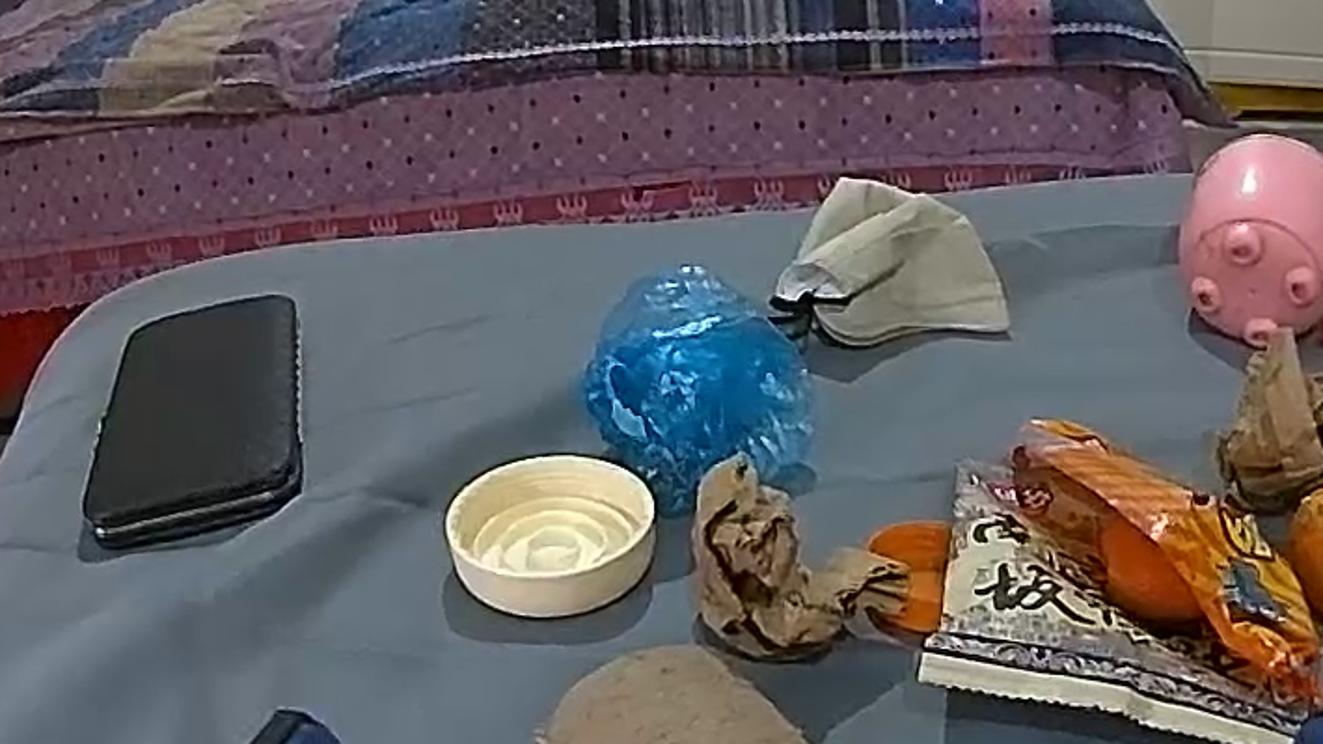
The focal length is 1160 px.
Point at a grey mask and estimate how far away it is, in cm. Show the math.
Position in the image: (906, 269)
Opposite edges: (799, 247), (1008, 303)
Apparent size = sqrt((1008 - 799)^2 + (303 - 247)^2) = 216 px
Physical size ≈ 8.8 cm
Depth = focal length * physical size / apparent size = 1160 * 8.8 / 216 = 47.3 cm
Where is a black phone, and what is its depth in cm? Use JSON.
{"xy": [198, 422], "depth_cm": 37.9}
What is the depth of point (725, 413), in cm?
35.6
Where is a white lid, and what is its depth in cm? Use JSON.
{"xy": [552, 534], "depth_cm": 33.6}
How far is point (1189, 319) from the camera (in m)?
0.478
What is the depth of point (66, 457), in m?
0.382
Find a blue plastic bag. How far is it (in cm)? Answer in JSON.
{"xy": [695, 381], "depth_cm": 35.3}
